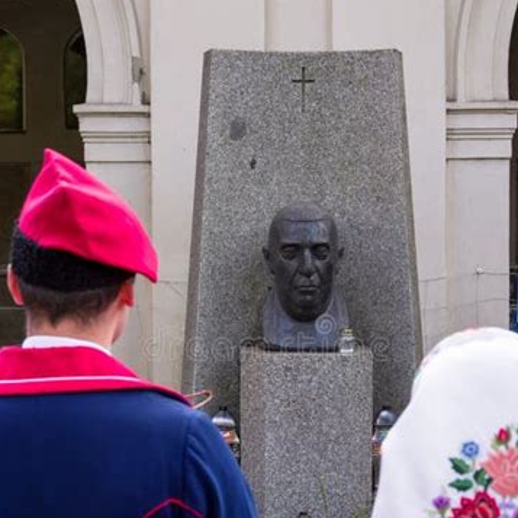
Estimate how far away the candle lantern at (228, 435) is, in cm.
628.1
